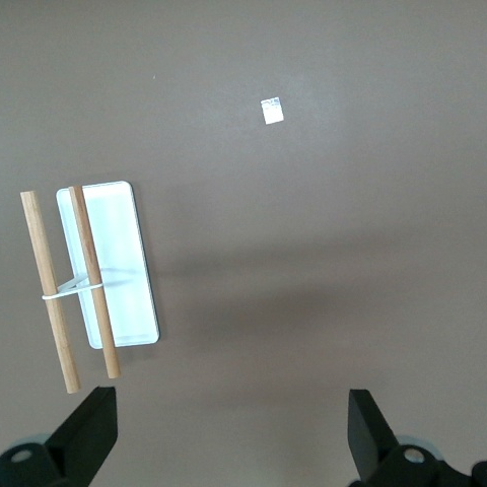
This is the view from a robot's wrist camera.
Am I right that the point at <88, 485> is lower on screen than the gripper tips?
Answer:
yes
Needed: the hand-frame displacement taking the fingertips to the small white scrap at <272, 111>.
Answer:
1.1 inches right; 8.4 inches up; 15.1 inches forward
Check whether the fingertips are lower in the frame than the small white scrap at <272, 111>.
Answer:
yes
